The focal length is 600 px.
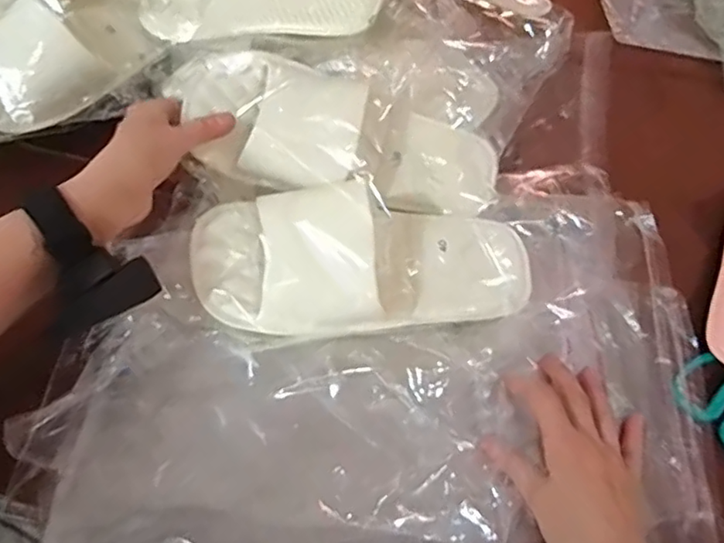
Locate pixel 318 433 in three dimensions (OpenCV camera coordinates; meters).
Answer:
(-0.029, 0.108, 0.403)

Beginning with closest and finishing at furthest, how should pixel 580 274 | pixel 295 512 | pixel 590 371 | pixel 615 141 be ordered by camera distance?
1. pixel 295 512
2. pixel 590 371
3. pixel 580 274
4. pixel 615 141

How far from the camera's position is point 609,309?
0.499 metres

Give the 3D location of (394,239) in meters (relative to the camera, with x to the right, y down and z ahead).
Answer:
(0.027, -0.027, 0.504)

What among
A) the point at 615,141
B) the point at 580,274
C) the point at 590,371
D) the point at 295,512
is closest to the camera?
the point at 295,512

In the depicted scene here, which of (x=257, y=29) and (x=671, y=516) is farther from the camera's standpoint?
(x=257, y=29)

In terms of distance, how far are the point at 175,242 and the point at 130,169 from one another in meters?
0.076

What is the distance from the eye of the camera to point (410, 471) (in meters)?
0.393

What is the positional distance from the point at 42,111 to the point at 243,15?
8.06 inches

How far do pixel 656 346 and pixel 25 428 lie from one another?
448 mm

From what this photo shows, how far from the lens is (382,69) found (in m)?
0.541

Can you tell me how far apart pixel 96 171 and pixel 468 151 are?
0.987 feet

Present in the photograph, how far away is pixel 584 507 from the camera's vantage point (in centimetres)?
35.9

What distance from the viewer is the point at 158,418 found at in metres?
0.420

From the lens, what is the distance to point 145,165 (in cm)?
44.1

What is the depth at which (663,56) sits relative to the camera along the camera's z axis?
0.714 metres

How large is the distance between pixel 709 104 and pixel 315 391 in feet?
1.881

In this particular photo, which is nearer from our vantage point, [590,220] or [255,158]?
[255,158]

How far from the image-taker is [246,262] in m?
0.477

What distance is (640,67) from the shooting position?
70.8cm

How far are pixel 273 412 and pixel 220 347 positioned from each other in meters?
0.069

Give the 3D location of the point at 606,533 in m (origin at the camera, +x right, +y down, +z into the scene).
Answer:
(0.139, 0.149, 0.344)
